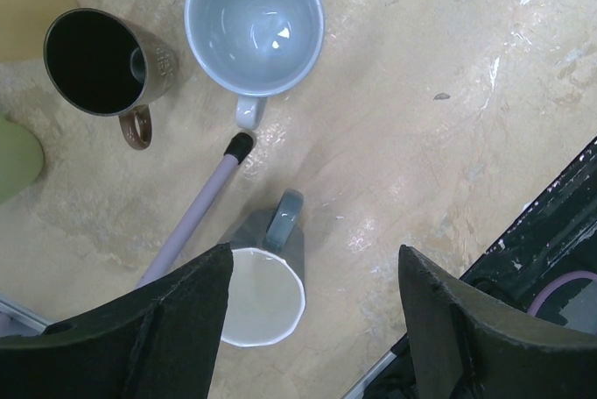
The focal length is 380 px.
the upright grey mug located at (260, 294) left-right relation to gripper: left
the purple rod located at (198, 215) axial distance ahead of gripper (centimetres): 10.4
the purple rod located at (198, 215) left or right of hand: left
the upright grey mug located at (260, 294) forward offset from the fingertips along the gripper's pointing direction (centimetres): 4.9
